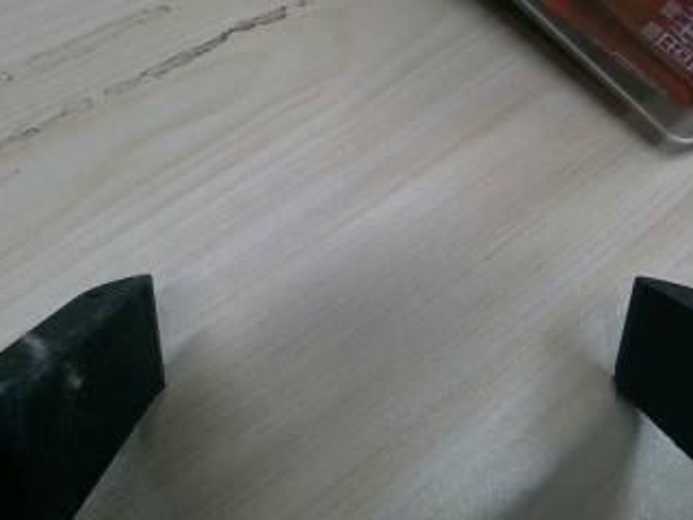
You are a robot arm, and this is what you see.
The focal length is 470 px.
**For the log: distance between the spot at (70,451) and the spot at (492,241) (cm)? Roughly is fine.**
9 centimeters

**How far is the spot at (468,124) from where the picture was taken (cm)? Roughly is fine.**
13 centimeters

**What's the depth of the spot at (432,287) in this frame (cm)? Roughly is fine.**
10 centimeters

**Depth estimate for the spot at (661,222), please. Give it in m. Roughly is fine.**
0.11 meters

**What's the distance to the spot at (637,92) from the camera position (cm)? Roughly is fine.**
12 centimeters

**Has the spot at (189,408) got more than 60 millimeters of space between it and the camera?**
yes

